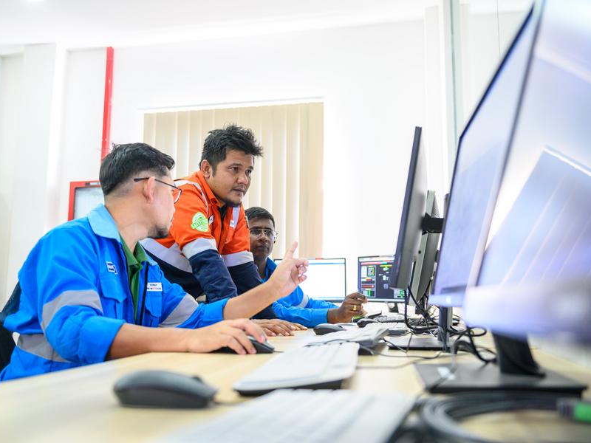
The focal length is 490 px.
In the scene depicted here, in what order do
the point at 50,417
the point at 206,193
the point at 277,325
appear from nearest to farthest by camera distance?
1. the point at 50,417
2. the point at 277,325
3. the point at 206,193

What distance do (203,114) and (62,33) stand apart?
1.48 meters

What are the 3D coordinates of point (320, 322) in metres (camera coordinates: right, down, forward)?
(0.11, 0.47, 2.27)

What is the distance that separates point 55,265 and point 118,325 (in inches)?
8.4

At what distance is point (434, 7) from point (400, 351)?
377cm

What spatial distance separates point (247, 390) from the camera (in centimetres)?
60

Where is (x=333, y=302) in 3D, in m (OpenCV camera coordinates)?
(0.28, 0.60, 3.65)

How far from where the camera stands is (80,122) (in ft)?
15.8

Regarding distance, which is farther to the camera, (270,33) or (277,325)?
(270,33)

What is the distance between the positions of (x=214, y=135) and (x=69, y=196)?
3.04 m

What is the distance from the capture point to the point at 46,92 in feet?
15.5

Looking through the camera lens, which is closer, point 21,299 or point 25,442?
point 25,442

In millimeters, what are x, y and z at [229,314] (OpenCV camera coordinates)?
(-207, 293, 1543)

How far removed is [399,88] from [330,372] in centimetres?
394

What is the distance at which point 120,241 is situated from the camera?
1.36 meters

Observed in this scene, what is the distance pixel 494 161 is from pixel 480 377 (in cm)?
30

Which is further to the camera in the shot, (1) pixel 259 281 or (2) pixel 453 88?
(2) pixel 453 88

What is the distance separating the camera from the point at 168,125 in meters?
4.68

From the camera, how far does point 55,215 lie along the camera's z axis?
4.68 meters

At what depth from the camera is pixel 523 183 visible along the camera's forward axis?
74 centimetres

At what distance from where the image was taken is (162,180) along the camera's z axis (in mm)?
1558

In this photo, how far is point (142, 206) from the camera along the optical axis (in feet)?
4.93

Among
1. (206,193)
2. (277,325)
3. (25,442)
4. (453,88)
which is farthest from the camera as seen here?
(453,88)
